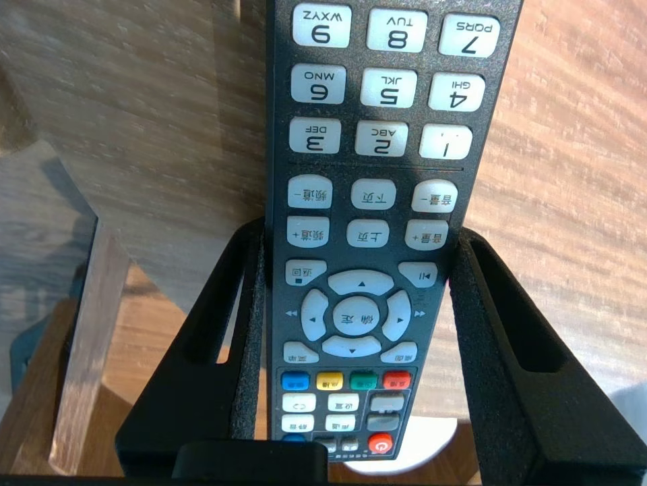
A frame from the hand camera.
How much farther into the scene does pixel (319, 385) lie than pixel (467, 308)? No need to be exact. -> ~0.03m
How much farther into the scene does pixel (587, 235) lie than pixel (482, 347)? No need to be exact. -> ~0.06m
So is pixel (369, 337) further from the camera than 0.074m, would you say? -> yes
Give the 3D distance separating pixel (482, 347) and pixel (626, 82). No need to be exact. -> ~0.09m
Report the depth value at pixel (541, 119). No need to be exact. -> ~0.13m
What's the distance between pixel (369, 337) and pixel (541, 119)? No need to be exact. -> ~0.08m
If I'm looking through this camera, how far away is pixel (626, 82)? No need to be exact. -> ~0.13m
